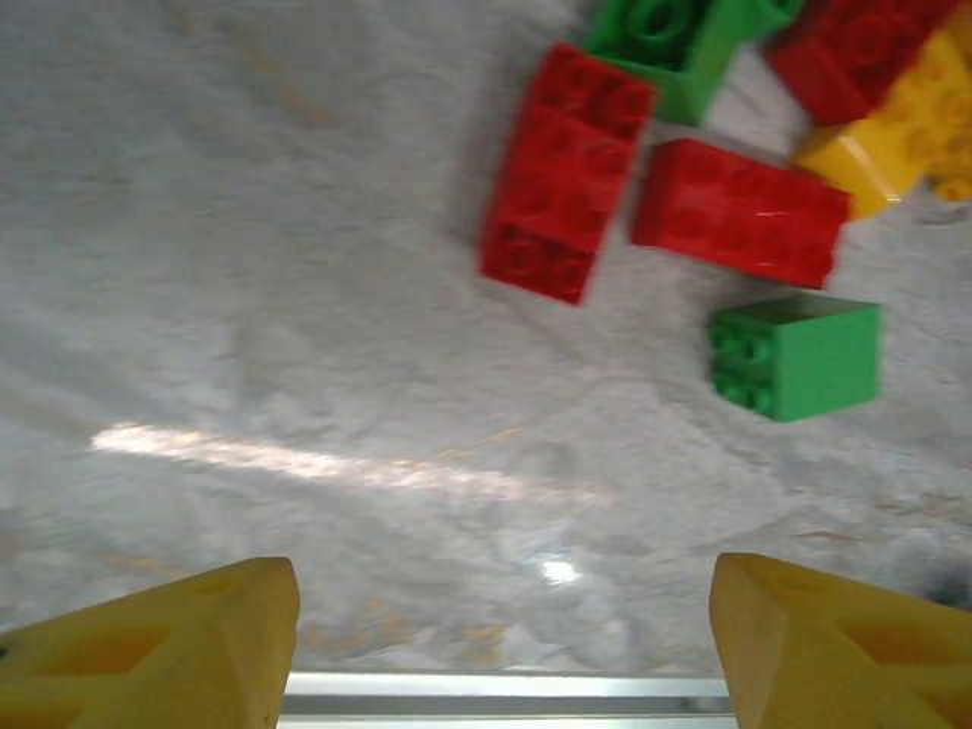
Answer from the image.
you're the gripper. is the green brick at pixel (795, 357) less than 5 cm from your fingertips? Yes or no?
no
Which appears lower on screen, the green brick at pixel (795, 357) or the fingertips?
the fingertips
